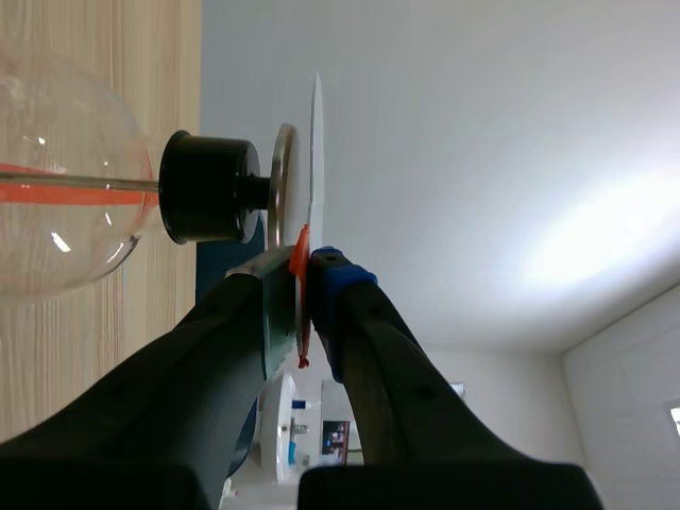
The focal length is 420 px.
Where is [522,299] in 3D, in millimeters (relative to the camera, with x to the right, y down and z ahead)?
(848, 225, 2001)

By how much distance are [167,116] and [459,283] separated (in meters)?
1.659

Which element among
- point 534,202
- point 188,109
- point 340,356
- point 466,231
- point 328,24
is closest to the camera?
point 340,356

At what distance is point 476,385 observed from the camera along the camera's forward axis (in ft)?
8.245

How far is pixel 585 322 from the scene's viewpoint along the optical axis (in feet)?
7.211

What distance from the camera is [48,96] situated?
237mm

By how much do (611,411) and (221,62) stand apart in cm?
243.8

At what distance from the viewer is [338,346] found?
10.3 cm

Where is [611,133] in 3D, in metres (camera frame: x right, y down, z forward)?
(0.736, -0.331, 1.142)

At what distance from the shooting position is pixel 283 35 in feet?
3.083

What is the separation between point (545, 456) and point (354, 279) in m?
2.740

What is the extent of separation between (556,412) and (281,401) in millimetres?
1622

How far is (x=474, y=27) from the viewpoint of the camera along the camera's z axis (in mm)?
906

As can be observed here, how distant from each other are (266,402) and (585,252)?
5.429 ft

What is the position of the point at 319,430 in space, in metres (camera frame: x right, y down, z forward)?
(-0.155, 1.014, 2.356)

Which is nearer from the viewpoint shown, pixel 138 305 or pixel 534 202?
pixel 138 305

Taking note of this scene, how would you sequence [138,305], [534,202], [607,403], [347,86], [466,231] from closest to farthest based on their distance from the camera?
1. [138,305]
2. [347,86]
3. [534,202]
4. [466,231]
5. [607,403]

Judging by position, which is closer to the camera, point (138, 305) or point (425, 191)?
point (138, 305)

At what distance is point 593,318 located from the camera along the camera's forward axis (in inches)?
84.40

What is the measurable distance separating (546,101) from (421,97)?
32.5 centimetres

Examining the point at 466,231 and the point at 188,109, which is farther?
the point at 466,231

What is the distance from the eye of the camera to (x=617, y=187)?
1325 mm

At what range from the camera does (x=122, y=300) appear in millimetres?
332
